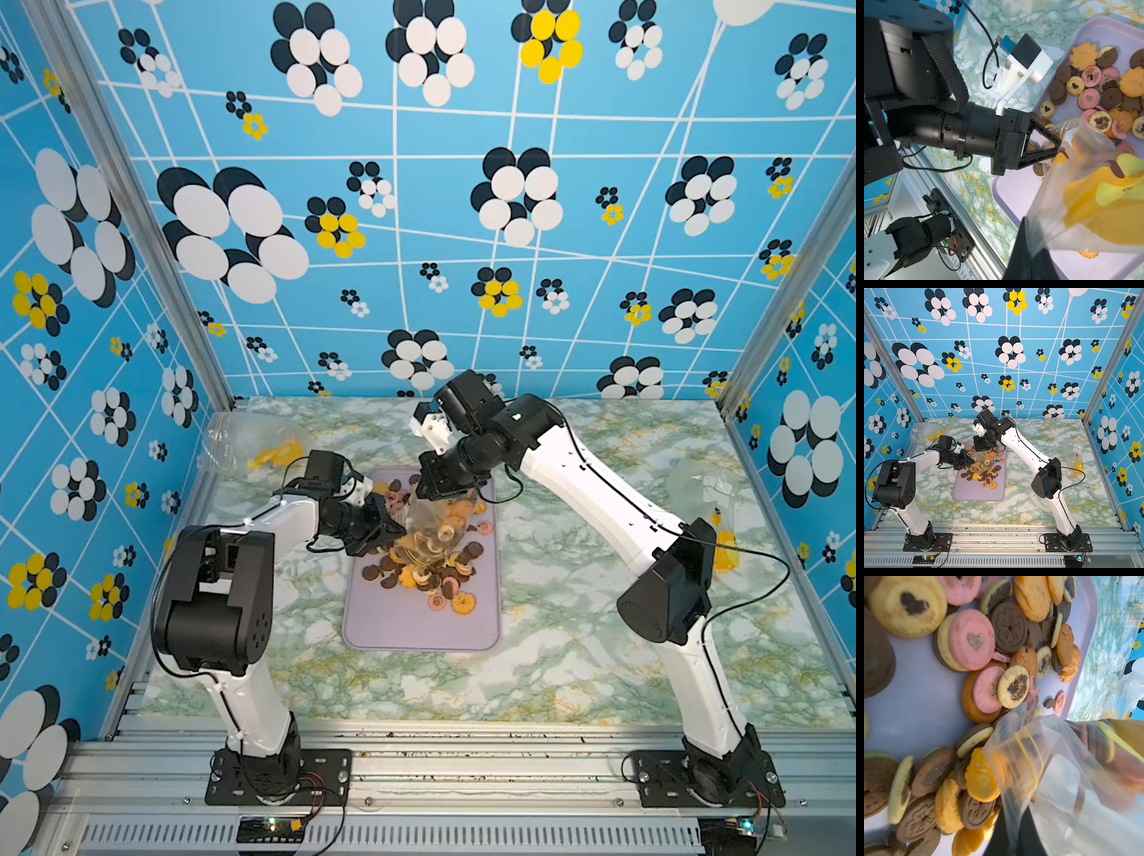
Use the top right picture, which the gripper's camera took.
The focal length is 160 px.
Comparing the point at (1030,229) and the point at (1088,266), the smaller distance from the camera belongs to the point at (1030,229).
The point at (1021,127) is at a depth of 160 millimetres.
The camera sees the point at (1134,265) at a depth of 213 millimetres.
